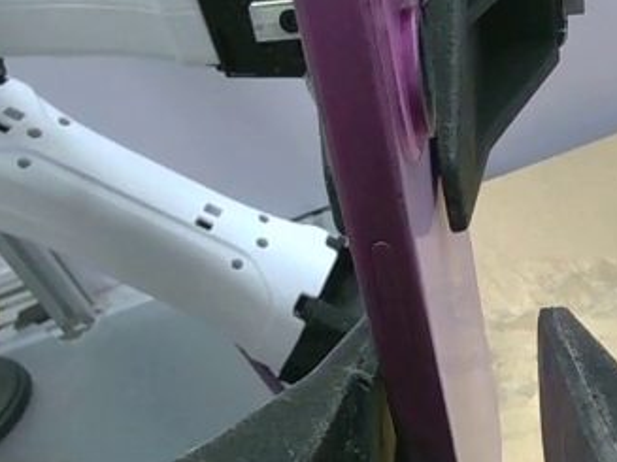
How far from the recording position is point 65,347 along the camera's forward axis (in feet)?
2.448

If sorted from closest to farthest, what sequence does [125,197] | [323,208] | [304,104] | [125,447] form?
[125,197] < [125,447] < [304,104] < [323,208]

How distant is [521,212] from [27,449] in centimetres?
41.9

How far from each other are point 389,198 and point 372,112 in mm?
11

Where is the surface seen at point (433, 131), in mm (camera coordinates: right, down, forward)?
(19, -15, 126)

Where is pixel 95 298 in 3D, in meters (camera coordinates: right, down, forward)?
(-0.180, 0.059, 0.765)

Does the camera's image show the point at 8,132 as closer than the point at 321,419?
No

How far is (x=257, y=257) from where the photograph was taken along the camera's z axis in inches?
16.53

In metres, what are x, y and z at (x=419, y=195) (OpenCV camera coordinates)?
(0.015, -0.005, 0.111)

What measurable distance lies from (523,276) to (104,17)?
372mm

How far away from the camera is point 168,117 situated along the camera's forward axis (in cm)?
69.5

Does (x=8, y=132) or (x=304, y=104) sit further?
(x=304, y=104)

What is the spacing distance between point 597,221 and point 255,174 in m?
0.294

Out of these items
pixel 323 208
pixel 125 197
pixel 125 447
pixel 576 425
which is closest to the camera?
pixel 576 425

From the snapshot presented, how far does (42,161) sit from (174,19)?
0.137m

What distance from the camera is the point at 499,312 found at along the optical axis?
0.577m

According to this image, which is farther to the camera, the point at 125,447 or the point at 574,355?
the point at 125,447

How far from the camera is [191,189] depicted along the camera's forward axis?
0.432m

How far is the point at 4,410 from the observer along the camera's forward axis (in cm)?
67.8

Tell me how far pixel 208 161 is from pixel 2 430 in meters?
0.260

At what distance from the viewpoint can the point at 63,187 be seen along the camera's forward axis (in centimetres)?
41.8

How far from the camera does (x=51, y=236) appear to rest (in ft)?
1.424

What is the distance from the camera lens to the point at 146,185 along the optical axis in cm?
42.6
